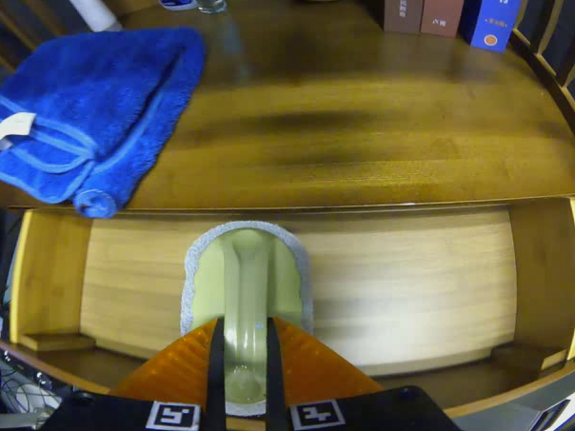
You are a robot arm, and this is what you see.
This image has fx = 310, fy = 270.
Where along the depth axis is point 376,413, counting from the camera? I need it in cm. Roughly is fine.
6 centimetres

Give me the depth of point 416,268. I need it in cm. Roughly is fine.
28 centimetres

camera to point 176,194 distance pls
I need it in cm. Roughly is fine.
21 centimetres

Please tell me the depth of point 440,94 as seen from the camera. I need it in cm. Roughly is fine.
21 centimetres

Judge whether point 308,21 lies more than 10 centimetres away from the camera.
Yep

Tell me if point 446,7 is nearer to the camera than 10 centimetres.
Nope

